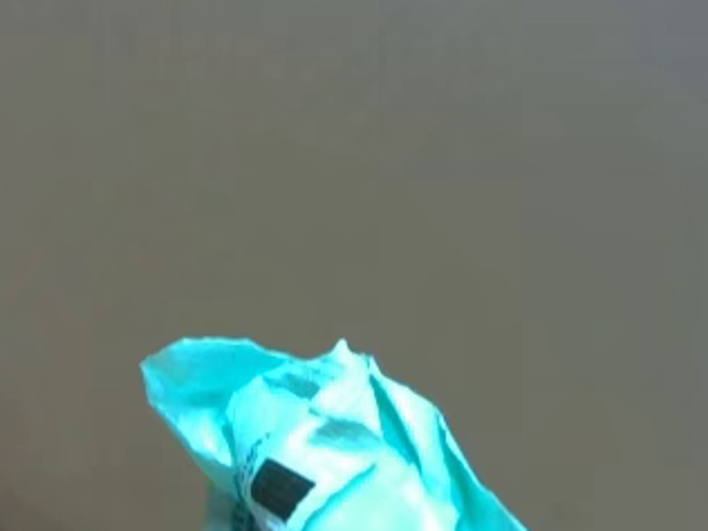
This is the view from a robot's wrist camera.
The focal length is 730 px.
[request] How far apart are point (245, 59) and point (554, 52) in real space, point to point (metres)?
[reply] Around 0.119 m.
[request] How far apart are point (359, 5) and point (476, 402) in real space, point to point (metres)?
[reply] Around 0.157 m.
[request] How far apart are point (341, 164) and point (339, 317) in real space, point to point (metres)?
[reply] Around 0.059 m.
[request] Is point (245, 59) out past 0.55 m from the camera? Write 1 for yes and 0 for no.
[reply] 0
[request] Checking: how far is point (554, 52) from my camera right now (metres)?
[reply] It's roughly 0.263 m from the lens.
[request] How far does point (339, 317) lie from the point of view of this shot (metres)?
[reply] Estimated at 0.287 m.
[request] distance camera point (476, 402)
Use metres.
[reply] The depth is 0.276 m.
